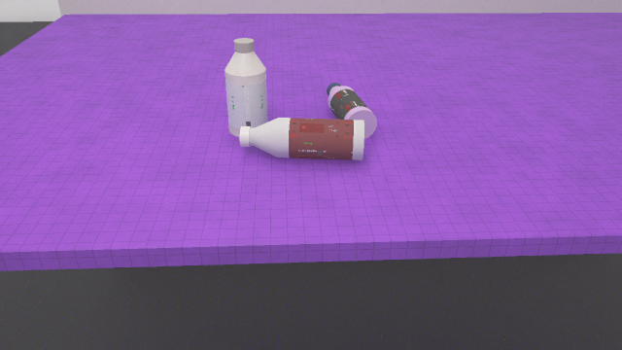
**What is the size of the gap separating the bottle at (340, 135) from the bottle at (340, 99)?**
approx. 2.5 cm

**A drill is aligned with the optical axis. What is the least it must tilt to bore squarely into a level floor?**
approx. 60 degrees

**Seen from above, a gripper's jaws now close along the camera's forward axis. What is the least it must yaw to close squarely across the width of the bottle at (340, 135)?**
approx. 3 degrees

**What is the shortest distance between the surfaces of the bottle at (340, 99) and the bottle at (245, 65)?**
approx. 11.1 cm

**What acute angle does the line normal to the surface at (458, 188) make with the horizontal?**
approx. 90 degrees

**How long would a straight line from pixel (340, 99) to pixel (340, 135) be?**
approx. 14.2 cm

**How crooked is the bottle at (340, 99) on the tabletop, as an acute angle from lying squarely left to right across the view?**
approx. 77 degrees

